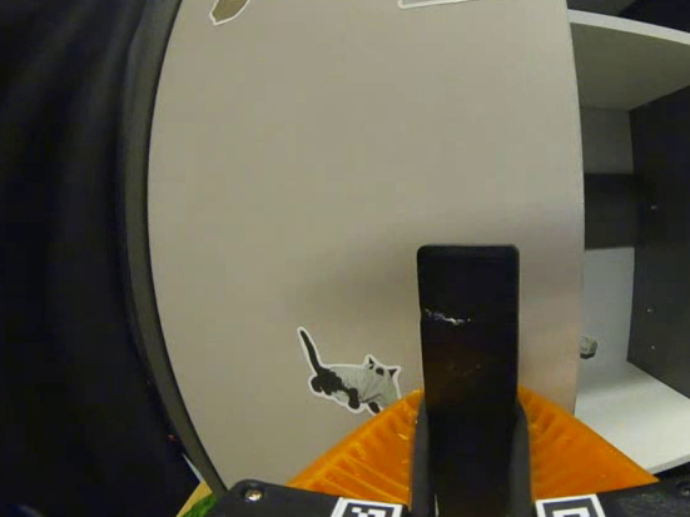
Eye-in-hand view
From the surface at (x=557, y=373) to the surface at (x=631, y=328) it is 0.501 m.
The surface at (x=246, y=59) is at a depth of 0.220 m.
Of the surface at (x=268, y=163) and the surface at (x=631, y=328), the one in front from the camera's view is the surface at (x=268, y=163).
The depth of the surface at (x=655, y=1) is 0.285 m.
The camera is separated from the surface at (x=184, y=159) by 0.238 m.
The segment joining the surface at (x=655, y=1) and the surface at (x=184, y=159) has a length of 0.557 m.
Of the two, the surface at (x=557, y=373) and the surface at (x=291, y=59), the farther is the surface at (x=291, y=59).
